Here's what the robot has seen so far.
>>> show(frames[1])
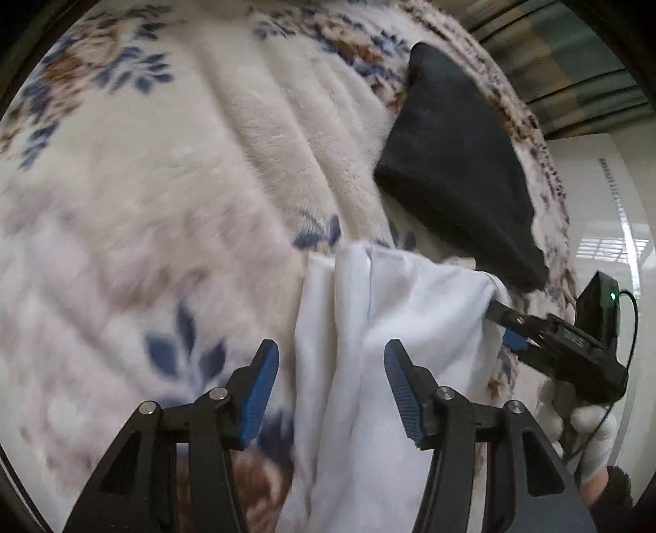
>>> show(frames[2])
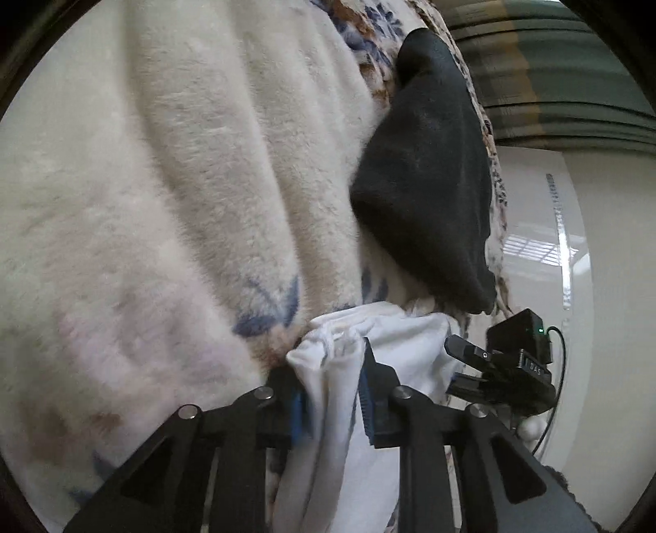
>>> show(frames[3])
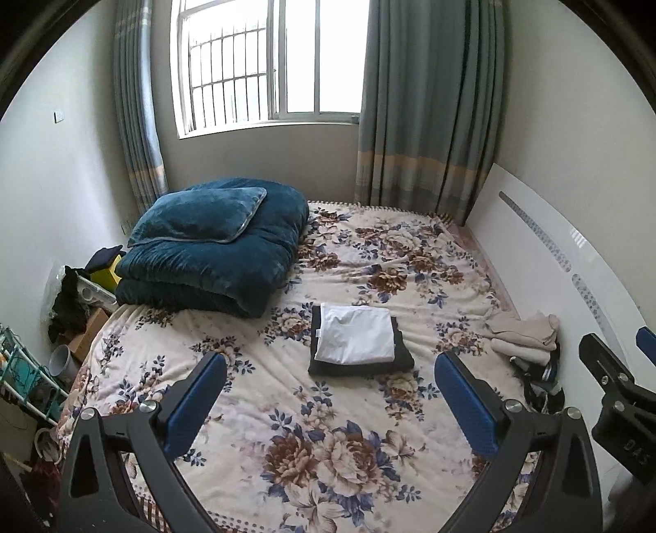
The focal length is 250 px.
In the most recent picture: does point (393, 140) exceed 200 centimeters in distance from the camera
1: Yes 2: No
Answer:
2
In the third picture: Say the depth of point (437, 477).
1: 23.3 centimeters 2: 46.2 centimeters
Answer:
2
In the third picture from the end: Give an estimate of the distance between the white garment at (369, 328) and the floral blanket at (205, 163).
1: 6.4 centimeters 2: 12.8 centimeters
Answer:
2
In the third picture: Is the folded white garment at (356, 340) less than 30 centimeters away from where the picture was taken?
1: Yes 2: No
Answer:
2
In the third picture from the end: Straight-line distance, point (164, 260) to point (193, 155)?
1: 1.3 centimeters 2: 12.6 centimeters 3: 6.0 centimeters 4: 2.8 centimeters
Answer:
3
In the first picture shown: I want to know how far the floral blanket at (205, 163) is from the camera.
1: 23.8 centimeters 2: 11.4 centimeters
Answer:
2
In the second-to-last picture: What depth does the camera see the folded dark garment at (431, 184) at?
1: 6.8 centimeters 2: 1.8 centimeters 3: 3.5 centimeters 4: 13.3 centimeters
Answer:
4
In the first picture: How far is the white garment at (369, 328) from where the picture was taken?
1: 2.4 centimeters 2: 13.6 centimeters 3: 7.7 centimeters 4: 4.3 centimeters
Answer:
2
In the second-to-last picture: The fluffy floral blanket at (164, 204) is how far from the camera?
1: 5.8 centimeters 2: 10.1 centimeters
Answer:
1
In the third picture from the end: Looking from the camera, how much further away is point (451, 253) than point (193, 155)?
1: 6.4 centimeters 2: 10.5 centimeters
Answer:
2
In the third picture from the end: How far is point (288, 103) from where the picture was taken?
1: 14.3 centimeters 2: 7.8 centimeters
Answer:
1
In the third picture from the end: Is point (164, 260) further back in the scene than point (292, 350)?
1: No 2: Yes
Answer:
1
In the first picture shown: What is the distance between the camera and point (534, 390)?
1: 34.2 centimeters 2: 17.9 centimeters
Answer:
1
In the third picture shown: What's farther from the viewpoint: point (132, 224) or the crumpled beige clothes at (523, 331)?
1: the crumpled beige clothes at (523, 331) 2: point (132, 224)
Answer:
2
